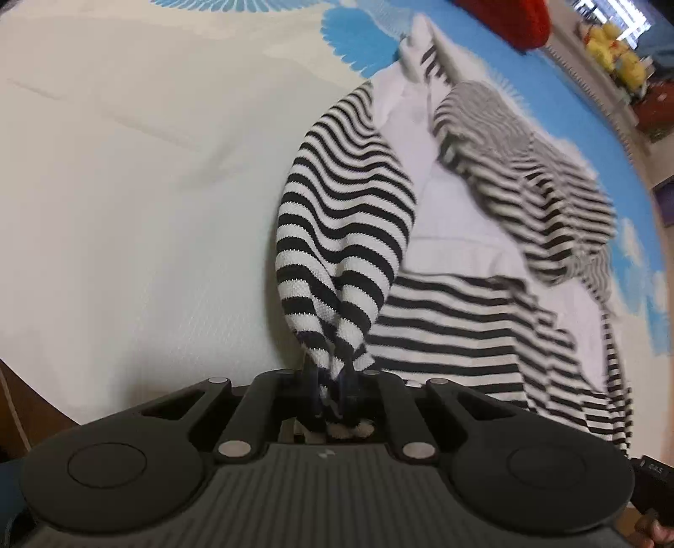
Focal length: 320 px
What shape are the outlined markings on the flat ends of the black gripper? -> Round, like circles or ovals
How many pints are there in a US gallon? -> There are 8 pints in a US gallon.
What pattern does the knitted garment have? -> It has black and white stripes.
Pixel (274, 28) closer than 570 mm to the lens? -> yes
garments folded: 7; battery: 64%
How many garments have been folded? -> 7 garments
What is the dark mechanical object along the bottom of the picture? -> A robot gripper
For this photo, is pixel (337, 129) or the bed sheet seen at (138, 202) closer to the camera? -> bed sheet seen at (138, 202)
